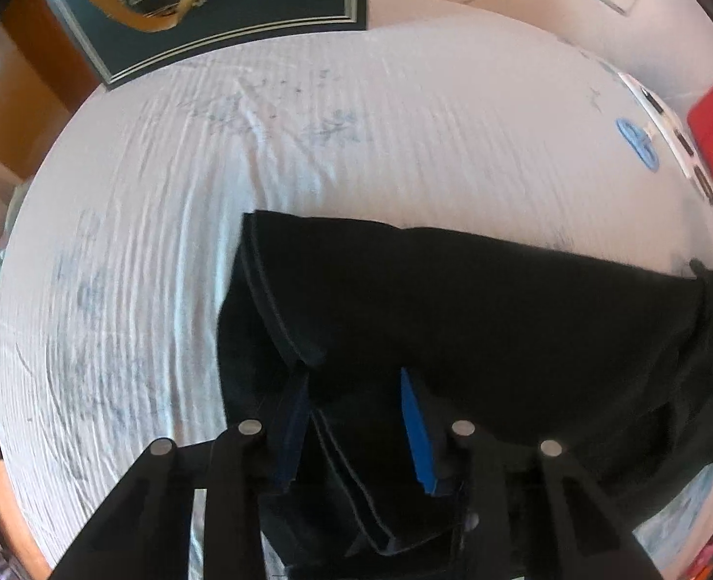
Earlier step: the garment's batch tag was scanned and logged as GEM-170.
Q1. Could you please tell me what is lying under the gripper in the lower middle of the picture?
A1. It is a piece of black cloth, partly folded over.

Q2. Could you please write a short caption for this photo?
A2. Gripper over dark fabric

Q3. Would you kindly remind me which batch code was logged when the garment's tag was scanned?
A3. The batch code logged was GEM-170.

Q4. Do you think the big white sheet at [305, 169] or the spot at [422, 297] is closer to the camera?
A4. Closer: the spot at [422, 297]

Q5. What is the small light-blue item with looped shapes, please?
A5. Looks like scissor handles

